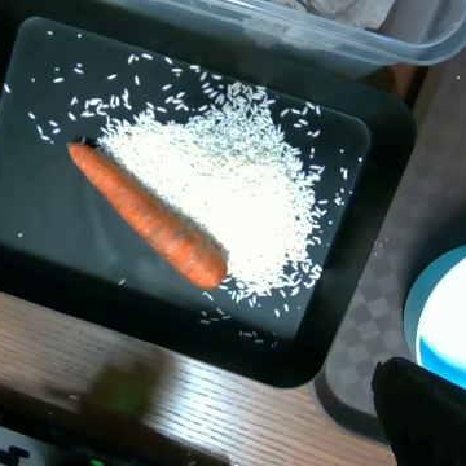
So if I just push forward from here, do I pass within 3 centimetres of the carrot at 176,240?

nope

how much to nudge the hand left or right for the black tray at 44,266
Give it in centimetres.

From here, 9.2 centimetres to the left.

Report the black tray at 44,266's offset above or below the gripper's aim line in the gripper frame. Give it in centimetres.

You'd move 8.2 centimetres down.

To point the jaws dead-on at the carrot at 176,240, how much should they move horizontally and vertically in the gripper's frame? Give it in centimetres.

The gripper should go 0.3 centimetres to the right and 4.8 centimetres down.

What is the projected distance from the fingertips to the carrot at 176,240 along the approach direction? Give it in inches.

The carrot at 176,240: 6.5 inches.

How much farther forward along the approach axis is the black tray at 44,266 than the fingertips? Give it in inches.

7.5 inches more.

